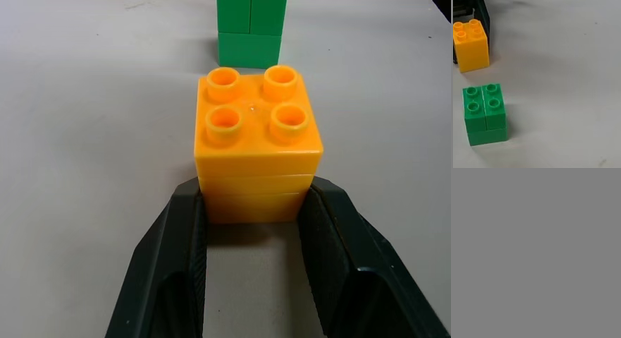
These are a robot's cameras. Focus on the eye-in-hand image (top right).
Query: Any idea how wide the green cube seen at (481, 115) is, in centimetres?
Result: Approx. 3 centimetres
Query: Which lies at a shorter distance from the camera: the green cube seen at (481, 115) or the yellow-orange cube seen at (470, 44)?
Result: The green cube
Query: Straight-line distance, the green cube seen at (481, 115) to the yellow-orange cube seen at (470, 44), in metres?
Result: Approx. 0.08 metres
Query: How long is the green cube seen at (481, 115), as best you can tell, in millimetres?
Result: Approx. 46 millimetres
